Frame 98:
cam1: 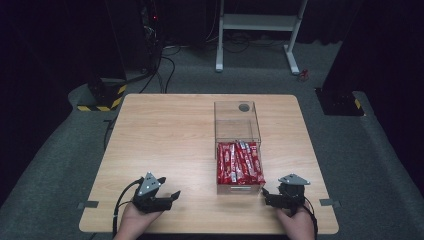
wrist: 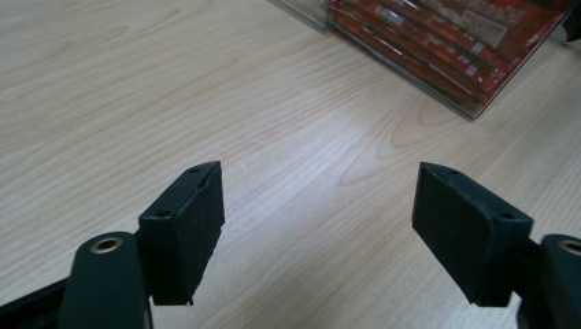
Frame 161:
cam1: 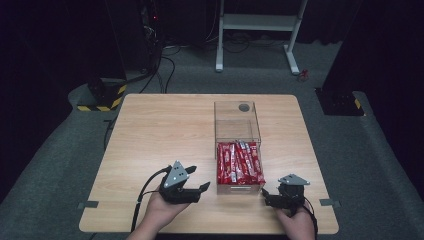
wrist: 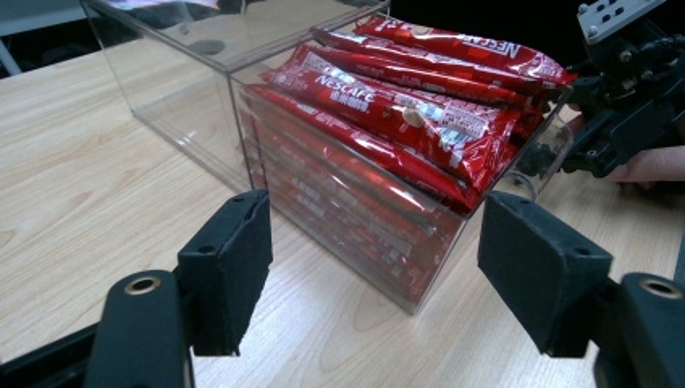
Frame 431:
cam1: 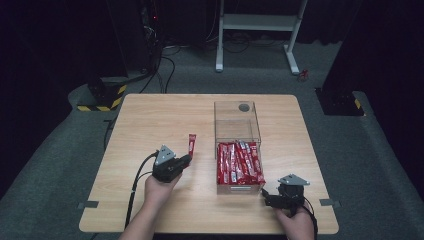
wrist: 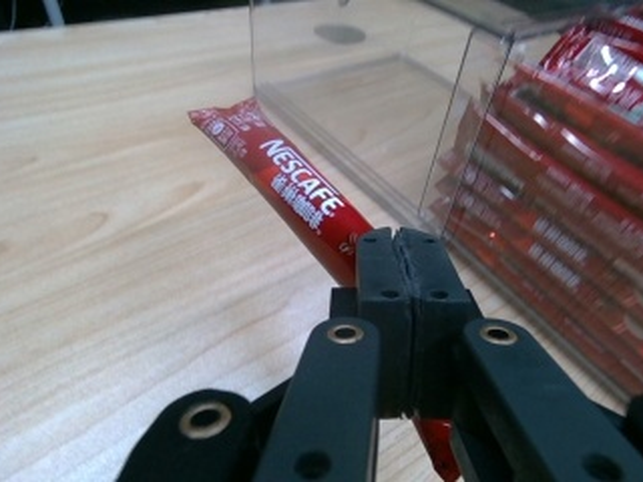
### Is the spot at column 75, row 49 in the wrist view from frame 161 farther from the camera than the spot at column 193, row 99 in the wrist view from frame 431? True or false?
true

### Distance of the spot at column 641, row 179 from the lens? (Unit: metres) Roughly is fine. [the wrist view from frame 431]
0.14

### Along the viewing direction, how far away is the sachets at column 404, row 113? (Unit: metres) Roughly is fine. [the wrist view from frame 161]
0.17

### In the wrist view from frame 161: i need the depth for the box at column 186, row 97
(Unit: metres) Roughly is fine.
0.24

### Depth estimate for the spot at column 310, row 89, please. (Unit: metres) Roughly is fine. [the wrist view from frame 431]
0.26

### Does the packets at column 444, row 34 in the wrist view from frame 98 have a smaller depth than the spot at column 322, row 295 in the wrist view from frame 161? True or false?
true

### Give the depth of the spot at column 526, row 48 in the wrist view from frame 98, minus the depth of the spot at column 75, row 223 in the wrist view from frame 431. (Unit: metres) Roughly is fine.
-0.06

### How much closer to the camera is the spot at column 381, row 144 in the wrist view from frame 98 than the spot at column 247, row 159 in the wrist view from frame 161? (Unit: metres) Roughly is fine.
0.05

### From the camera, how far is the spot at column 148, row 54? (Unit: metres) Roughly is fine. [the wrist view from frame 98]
0.22

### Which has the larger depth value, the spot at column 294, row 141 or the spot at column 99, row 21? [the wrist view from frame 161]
spot at column 99, row 21

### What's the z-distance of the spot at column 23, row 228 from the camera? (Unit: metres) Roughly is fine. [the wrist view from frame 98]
0.14

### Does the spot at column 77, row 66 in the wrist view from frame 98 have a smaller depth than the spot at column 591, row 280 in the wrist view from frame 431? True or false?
false

